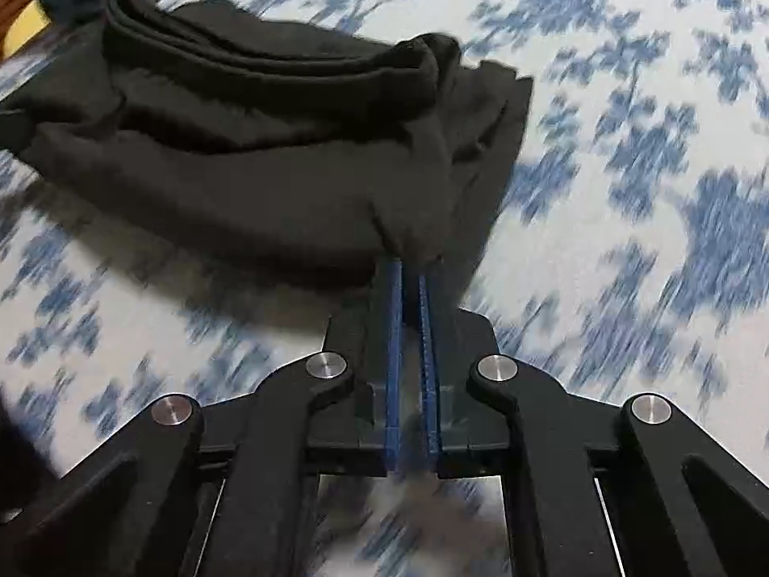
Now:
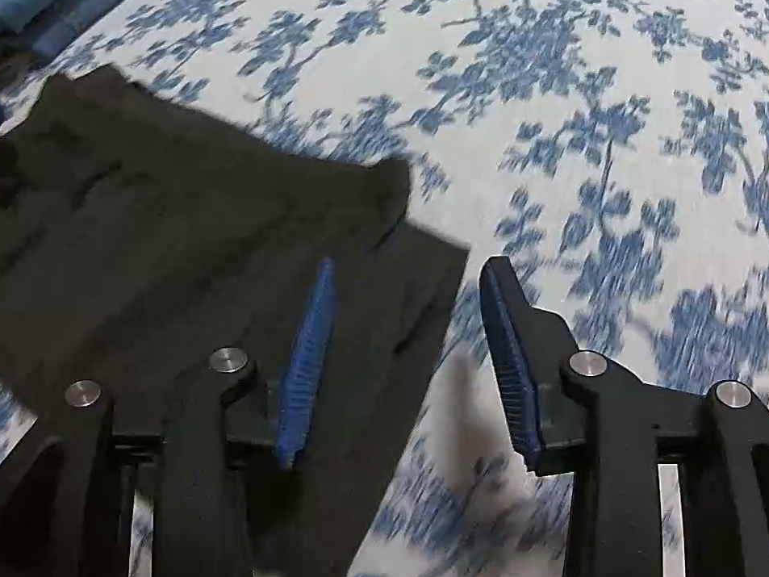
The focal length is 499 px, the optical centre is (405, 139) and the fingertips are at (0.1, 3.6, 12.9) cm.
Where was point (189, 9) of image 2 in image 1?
out of view
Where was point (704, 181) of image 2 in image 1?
[718, 98]
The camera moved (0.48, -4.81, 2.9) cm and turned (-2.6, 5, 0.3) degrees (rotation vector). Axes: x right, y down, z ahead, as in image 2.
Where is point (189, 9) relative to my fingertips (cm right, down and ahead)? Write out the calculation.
Same point in image 1: out of view, so can't triangulate
Depth by eye ≈ 30.8 cm
Right of the camera ≈ -14.7 cm
Down from the camera ≈ -8.9 cm
Offset = (right, down, depth) − fingertips = (-14.7, -8.9, 30.8) − (0.1, 3.6, 12.9) = (-14.8, -12.5, 17.9) cm
Between the fingers? no
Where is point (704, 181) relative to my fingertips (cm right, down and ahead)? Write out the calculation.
Same point in image 1: (718, 98)
Lens distortion: too large to triangulate
Depth by eye ≈ 17.7 cm
Right of the camera ≈ 12.2 cm
Down from the camera ≈ 1.7 cm
Offset = (right, down, depth) − fingertips = (12.2, 1.7, 17.7) − (0.1, 3.6, 12.9) = (12.1, -1.9, 4.8) cm
Between the fingers? no
